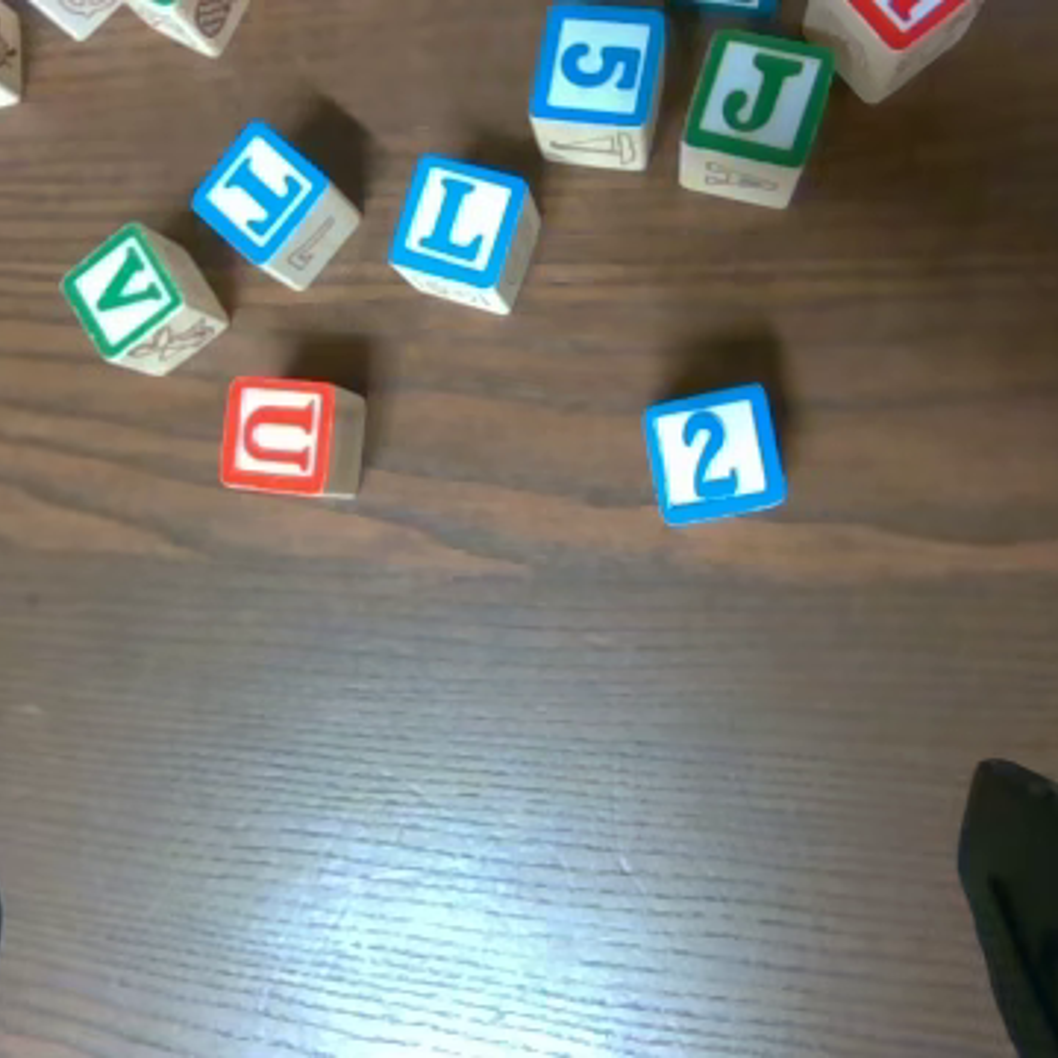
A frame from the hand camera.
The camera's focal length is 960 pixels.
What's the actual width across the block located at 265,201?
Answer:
Looks like 3.8 centimetres.
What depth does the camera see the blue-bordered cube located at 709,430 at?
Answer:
Depth: 23.1 centimetres.
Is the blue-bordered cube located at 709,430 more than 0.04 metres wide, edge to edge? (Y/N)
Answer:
N
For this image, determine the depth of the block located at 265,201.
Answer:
About 25.7 centimetres from the camera.
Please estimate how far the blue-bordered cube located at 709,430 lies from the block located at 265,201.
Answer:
The distance is about 13.2 centimetres.
